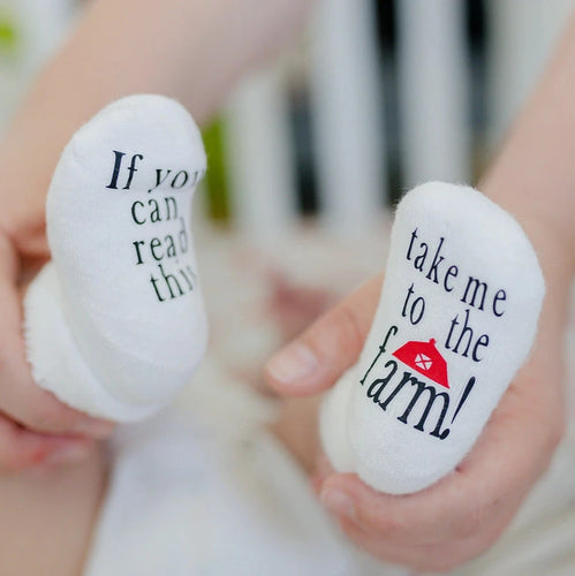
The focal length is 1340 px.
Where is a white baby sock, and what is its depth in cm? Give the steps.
Position in the image: (121, 263)
Endpoints: (103, 415), (142, 95)
Apparent size = sqrt((142 - 103)^2 + (415 - 95)^2) = 322 px
Actual size: about 9.5 cm
Depth = focal length * actual size / apparent size = 1340 * 9.5 / 322 = 39.5 cm
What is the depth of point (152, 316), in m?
0.39
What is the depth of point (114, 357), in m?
0.40
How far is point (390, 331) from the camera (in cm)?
36.4
